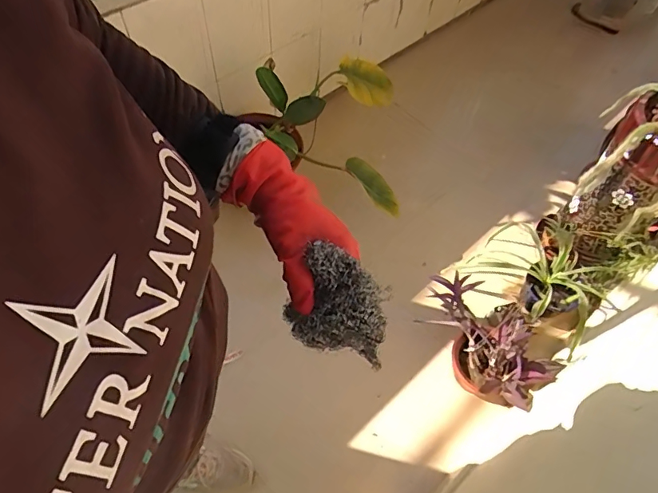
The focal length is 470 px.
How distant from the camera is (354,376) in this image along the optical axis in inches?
49.09

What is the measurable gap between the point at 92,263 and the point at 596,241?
134.6cm

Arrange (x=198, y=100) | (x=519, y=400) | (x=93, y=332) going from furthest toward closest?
(x=519, y=400)
(x=198, y=100)
(x=93, y=332)

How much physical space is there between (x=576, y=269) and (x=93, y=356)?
1.337m

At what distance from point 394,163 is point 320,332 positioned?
59.27 inches

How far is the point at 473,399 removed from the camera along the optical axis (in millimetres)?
1229

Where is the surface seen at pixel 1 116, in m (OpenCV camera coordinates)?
(-0.120, -0.048, 0.174)

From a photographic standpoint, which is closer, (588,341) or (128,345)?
(128,345)

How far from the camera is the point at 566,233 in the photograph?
1.345 metres

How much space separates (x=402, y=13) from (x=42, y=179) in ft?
5.764

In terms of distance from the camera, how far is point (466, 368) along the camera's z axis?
3.886 feet

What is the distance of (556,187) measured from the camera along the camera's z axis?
5.017 ft

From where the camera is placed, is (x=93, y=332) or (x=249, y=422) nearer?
(x=93, y=332)

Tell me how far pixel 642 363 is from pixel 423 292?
554 mm

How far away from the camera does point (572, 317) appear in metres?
1.286

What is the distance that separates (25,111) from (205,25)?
44.57 inches

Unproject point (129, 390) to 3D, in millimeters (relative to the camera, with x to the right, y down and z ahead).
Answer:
(-91, 66, 215)

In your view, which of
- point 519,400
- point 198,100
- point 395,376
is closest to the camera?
point 198,100

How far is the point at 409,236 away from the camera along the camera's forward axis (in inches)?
78.97

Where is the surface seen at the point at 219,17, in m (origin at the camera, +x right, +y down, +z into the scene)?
(-0.274, -0.571, 1.183)

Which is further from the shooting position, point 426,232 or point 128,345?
point 426,232

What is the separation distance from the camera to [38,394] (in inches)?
7.34

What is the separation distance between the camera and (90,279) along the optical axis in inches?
8.01
